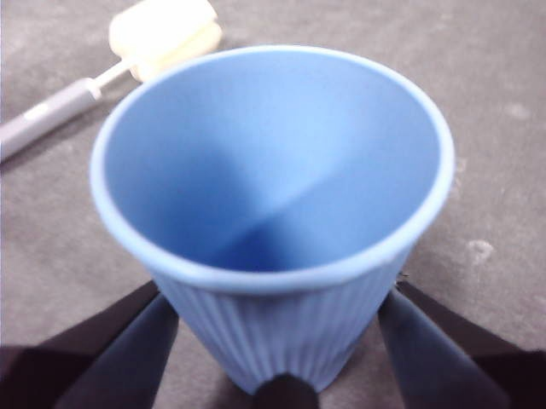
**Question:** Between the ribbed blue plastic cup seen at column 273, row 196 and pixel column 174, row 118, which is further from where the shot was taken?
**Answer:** The ribbed blue plastic cup seen at column 273, row 196.

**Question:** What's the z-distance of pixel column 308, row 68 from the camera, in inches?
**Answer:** Around 4 in.

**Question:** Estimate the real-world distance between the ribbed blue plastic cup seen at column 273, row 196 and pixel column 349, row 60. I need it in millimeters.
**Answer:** Around 56 mm.

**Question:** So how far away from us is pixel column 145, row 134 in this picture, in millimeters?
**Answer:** Around 95 mm.

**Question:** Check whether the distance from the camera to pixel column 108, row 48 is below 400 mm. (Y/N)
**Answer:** Y.

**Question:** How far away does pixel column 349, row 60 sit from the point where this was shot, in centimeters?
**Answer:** Around 10 cm.

